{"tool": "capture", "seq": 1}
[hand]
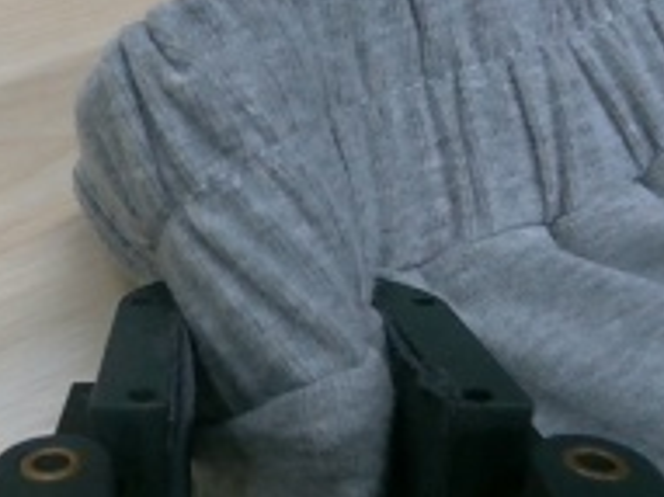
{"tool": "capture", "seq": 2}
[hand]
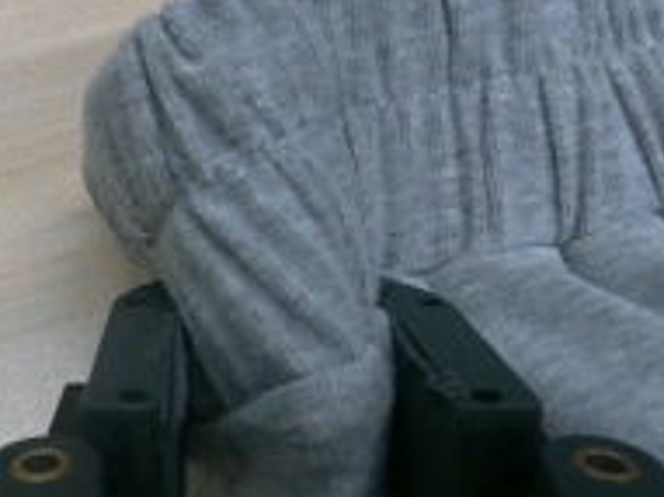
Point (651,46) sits 7in from the camera.
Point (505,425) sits 3in from the camera.
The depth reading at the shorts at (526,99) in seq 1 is 6in.
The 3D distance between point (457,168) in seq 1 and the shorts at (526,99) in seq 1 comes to 1in.
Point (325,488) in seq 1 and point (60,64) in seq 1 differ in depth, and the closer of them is point (325,488) in seq 1.
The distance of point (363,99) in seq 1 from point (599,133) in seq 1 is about 2in.
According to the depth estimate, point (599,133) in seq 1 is 6in from the camera.
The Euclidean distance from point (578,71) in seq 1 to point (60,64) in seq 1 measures 4in.
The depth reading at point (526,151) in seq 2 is 6in.
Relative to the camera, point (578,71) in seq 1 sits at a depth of 6in.
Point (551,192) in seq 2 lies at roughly 6in from the camera.
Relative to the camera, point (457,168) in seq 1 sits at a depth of 5in.
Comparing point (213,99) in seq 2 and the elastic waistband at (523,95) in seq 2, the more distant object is the elastic waistband at (523,95) in seq 2.
